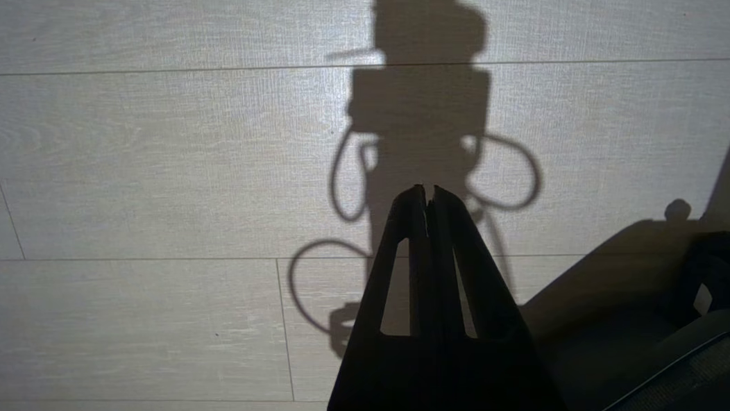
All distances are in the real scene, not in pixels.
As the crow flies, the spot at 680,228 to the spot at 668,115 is 12 cm.
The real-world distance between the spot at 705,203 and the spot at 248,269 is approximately 48 cm.
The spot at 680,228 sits 45 cm from the camera.
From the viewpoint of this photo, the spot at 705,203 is 44 cm away.
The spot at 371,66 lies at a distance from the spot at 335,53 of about 4 cm.
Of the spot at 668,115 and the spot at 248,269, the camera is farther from the spot at 248,269.
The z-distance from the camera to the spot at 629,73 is 41 cm.
